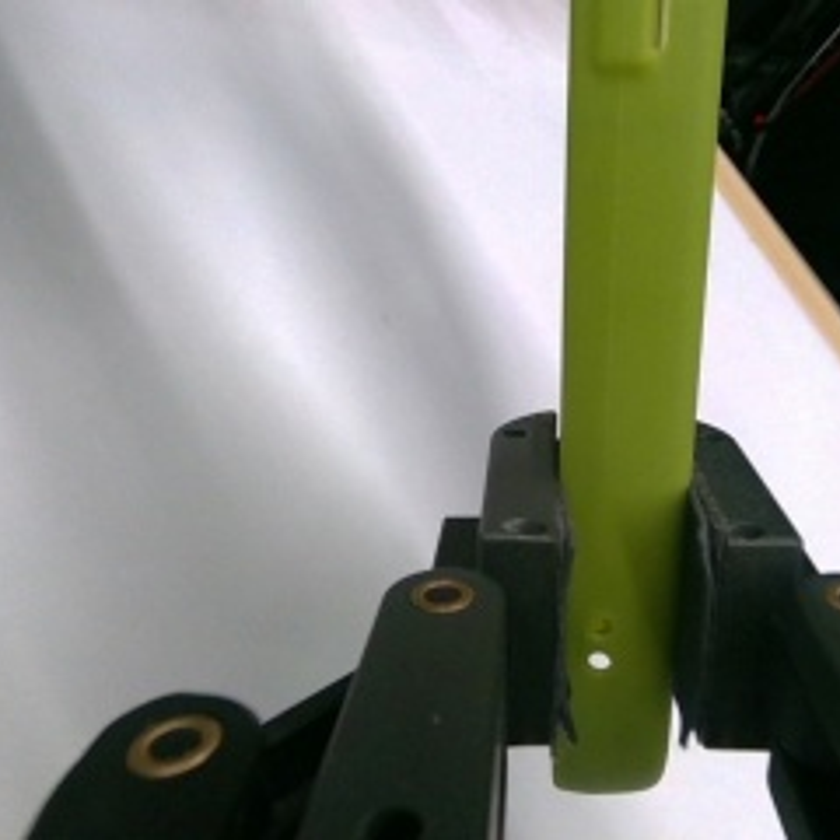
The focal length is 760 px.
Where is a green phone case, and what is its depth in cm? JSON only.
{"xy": [631, 351], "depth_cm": 8.0}
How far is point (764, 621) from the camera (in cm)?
7.6
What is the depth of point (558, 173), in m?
0.302
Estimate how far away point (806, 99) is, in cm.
142.8
